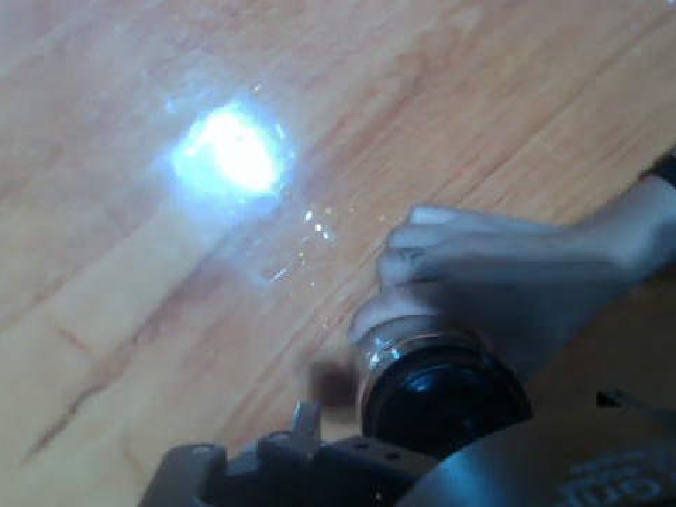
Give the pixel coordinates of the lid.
[441, 402]
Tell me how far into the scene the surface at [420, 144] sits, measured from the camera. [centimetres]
35
